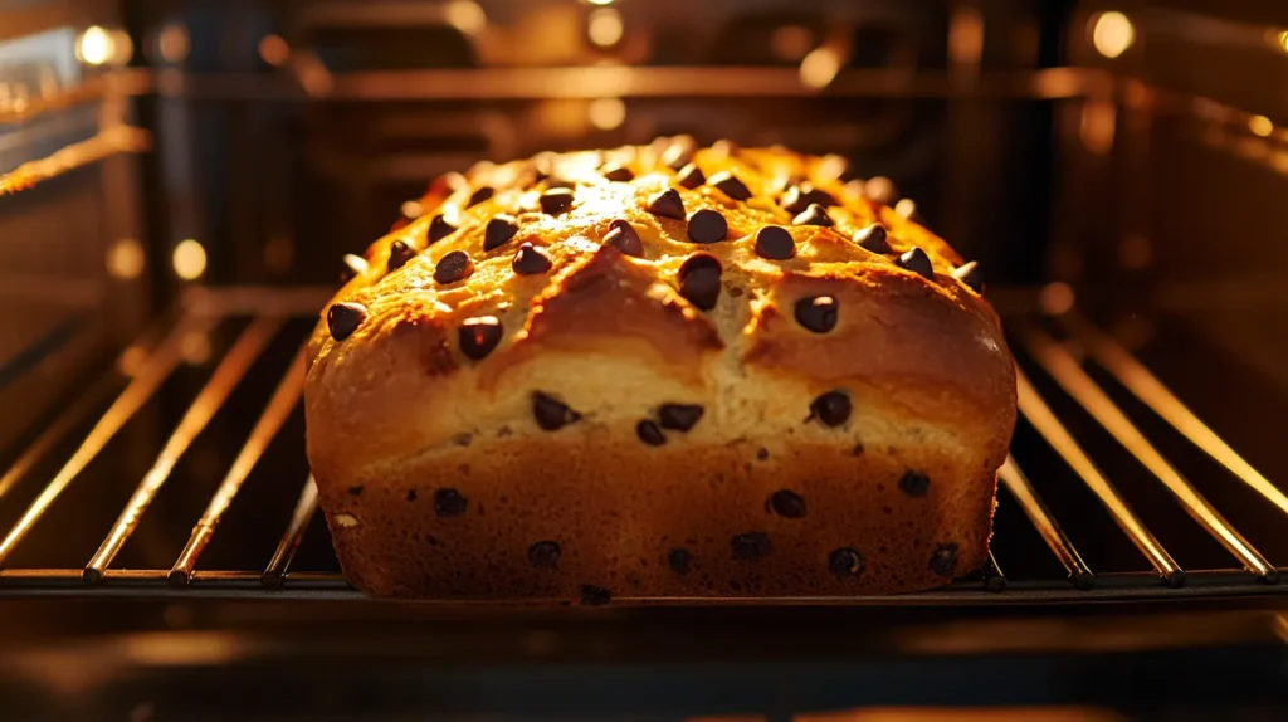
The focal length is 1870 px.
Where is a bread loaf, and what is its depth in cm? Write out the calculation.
Position in the image: (655, 389)
Endpoints: (306, 389), (1011, 384)
Apparent size = √((1011 − 306)² + (389 − 384)²) = 705 px
Actual size ≈ 12.5 cm
Depth = focal length × actual size ÷ apparent size = 1870 × 12.5 ÷ 705 = 33.2 cm
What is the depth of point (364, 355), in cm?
32.9
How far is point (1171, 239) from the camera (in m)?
0.445
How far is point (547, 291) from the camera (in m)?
0.328
